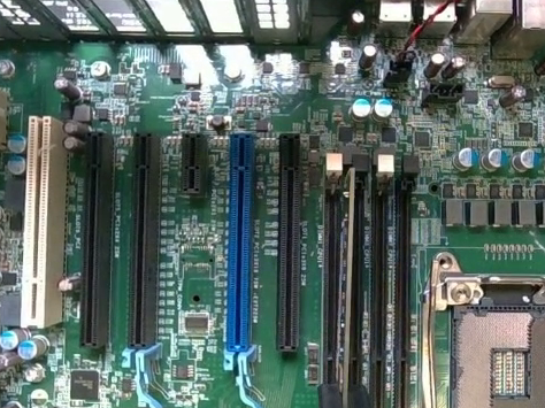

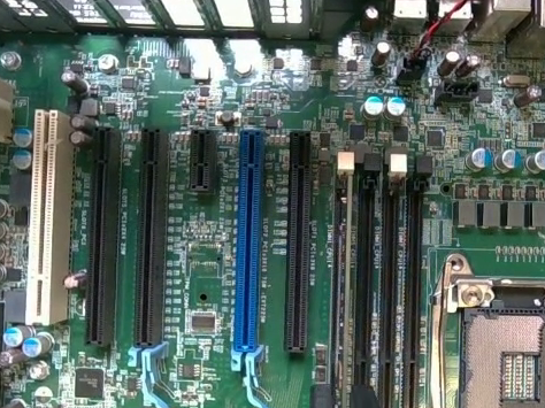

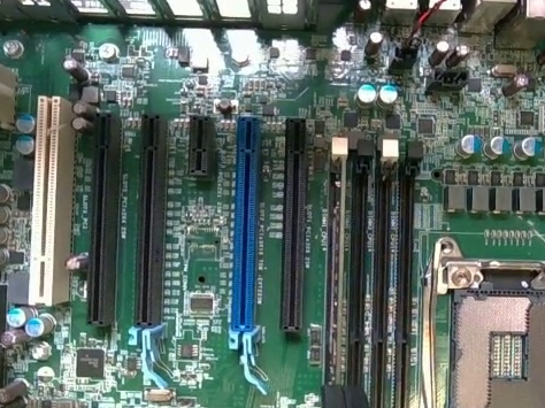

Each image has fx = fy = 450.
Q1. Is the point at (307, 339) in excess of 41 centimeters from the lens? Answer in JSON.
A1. {"answer": false}

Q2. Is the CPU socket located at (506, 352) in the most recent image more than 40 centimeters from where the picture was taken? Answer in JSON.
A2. {"answer": false}

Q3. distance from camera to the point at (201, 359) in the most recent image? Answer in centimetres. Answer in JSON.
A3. {"answer_cm": 19.6}

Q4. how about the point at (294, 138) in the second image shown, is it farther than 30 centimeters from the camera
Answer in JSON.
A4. {"answer": false}

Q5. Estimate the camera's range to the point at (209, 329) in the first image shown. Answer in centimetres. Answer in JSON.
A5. {"answer_cm": 19.4}

